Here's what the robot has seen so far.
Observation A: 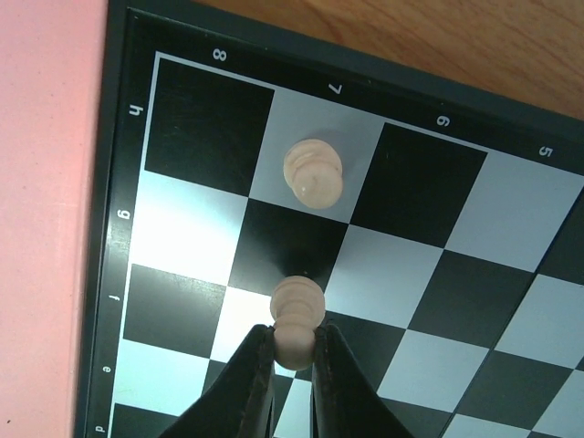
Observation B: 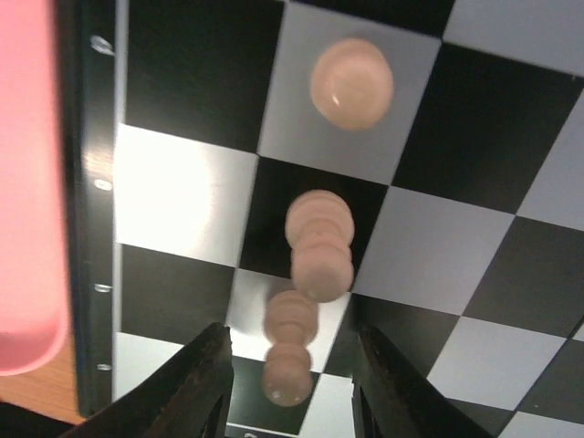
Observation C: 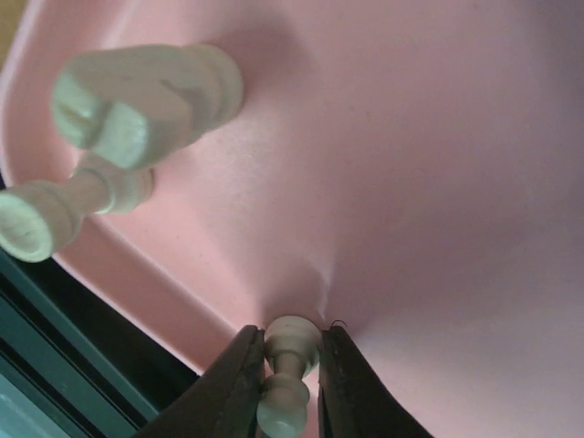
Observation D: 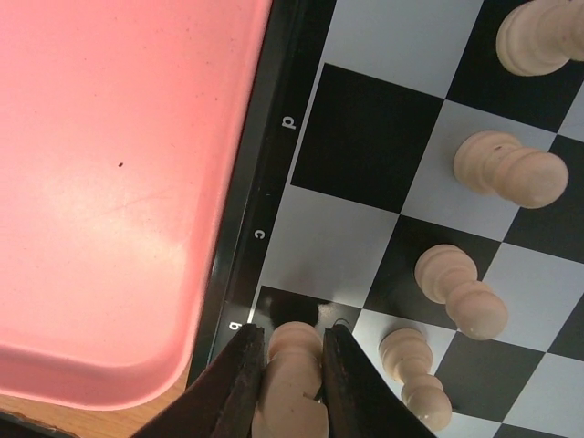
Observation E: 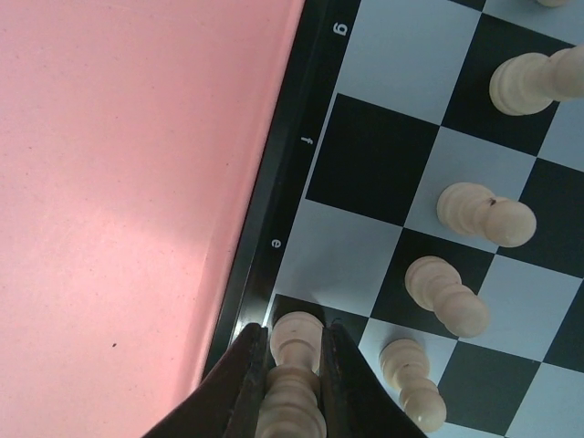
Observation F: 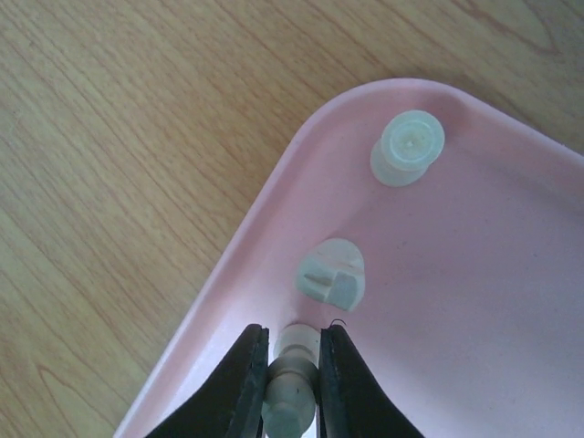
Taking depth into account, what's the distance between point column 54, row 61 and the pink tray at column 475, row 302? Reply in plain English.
Measured in 3D, the distance from point column 54, row 61 to the pink tray at column 475, row 302 is 17.2 cm.

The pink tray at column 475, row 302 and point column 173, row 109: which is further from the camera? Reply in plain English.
Depth comparison of the pink tray at column 475, row 302 and point column 173, row 109: the farther is point column 173, row 109.

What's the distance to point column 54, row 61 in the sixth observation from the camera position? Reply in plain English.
The depth at point column 54, row 61 in the sixth observation is 13.6 cm.

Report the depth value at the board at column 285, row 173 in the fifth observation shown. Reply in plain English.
From where the picture was taken, the board at column 285, row 173 in the fifth observation shown is about 10.6 cm away.

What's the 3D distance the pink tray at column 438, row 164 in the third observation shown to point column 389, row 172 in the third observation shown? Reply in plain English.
The estimated distance from point column 389, row 172 in the third observation shown to the pink tray at column 438, row 164 in the third observation shown is 1.0 cm.

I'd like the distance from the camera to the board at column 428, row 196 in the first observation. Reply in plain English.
The photo places the board at column 428, row 196 in the first observation at a depth of 10.6 cm.

